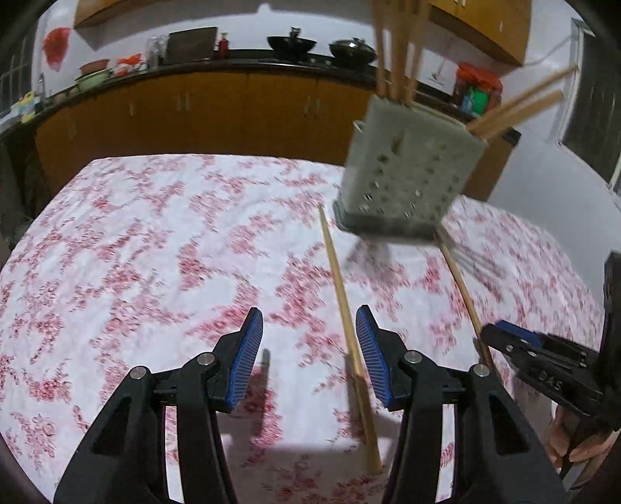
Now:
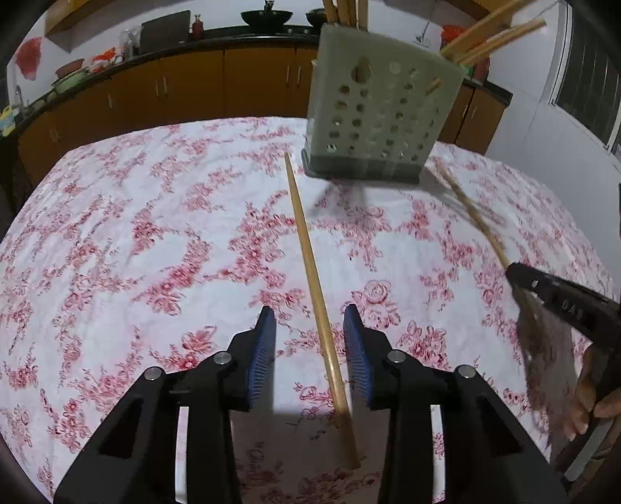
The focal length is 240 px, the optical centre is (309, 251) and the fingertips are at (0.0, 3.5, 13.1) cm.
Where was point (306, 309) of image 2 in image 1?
[342, 351]
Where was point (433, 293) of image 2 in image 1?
[440, 340]
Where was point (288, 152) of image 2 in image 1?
[321, 203]
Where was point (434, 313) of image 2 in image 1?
[440, 355]
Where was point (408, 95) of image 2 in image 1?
[435, 165]
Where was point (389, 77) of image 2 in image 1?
[422, 150]
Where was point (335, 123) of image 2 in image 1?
[371, 186]
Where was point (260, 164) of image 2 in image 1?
[297, 212]
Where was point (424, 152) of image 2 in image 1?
[441, 212]
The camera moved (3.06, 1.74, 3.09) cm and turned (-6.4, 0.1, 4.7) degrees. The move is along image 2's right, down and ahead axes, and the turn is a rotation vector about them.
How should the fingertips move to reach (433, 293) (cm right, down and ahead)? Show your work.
Match in image 1: (440, 340)
Lens distortion: too large to triangulate
Depth by eye ≈ 15.3 cm
Right of the camera ≈ 8.8 cm
Down from the camera ≈ 3.0 cm
From the fingertips = (right, down, depth) − fingertips = (8.8, 3.0, 15.3) − (0.0, 3.5, 13.1) = (8.8, -0.5, 2.2) cm
Would the fingertips close on that exact spot? no
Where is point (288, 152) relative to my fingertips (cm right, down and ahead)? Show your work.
Match in image 1: (321, 203)
Lens distortion: small
Corrected for the turn = (321, 203) rotated by (6.4, -0.1, -4.7) degrees = (316, 174)
Parallax in x = 316 − 288 = 28 px
Pixels from centre = 316 − 309 = 7 px
Depth = (focal length × move right − pixels from centre × move ahead) ÷ parallax = (240 × 3.06 − 7 × 3.09) ÷ 28 = (734.4 − 21.63) ÷ 28 = 712.77 ÷ 28 = 25.5 cm
Right of the camera ≈ -2.4 cm
Down from the camera ≈ -11.2 cm
From the fingertips = (right, down, depth) − fingertips = (-2.4, -11.2, 25.5) − (0.0, 3.5, 13.1) = (-2.4, -14.7, 12.4) cm
Would the fingertips close on that exact spot? no
